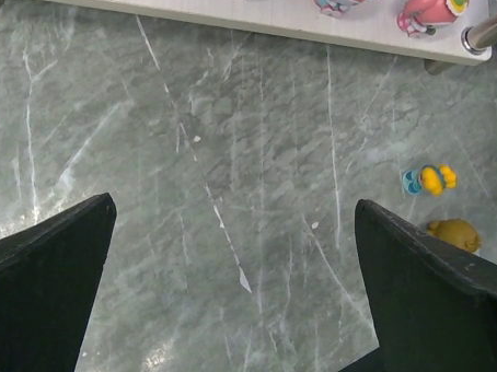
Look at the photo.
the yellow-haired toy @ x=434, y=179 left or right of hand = Right.
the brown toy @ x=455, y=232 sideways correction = Right by 203 mm.
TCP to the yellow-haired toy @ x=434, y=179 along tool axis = 165 mm.
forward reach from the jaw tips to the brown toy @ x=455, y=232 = 126 mm.
